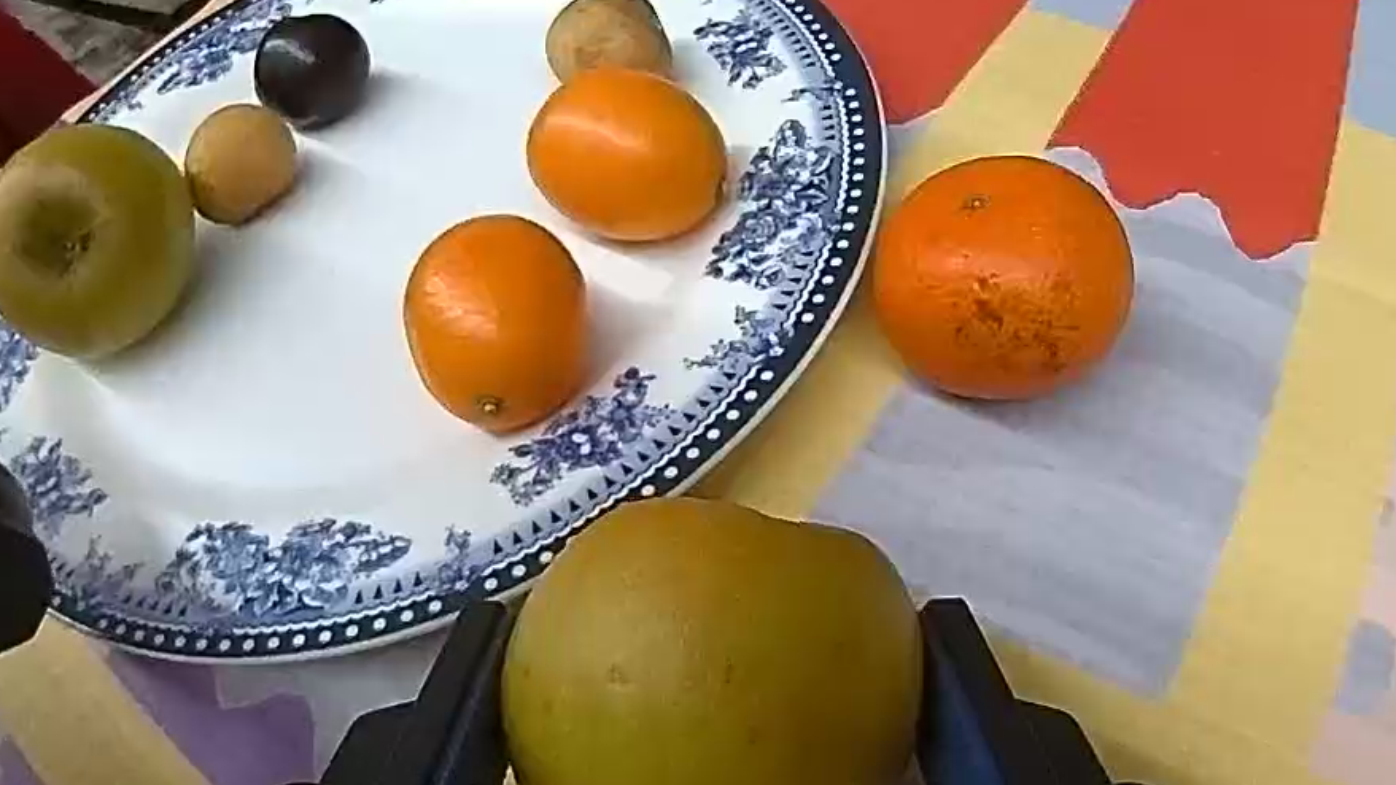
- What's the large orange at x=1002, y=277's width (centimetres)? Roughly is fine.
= 4
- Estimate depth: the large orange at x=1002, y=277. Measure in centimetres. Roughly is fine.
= 14
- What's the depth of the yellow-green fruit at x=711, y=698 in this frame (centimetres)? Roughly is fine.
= 9
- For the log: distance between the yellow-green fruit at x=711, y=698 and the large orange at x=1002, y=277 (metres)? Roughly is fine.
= 0.08
